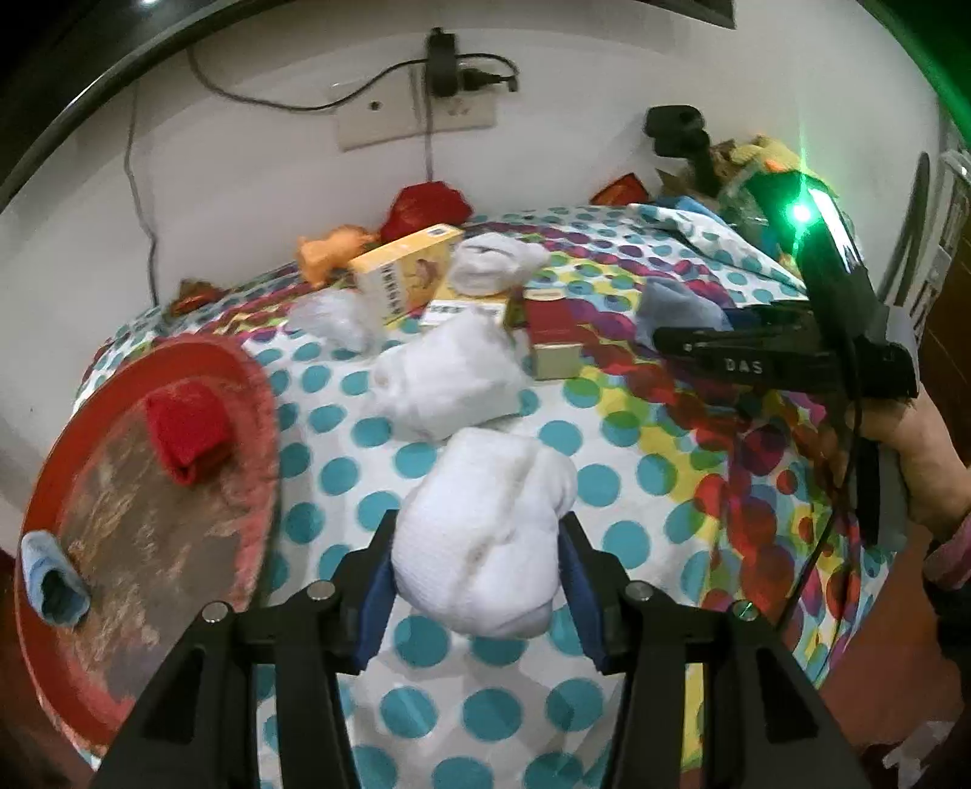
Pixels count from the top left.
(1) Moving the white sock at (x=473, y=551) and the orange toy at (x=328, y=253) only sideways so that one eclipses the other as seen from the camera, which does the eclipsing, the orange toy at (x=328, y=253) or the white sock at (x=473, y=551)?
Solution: the white sock
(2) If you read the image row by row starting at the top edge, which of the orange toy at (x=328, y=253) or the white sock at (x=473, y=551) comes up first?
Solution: the orange toy
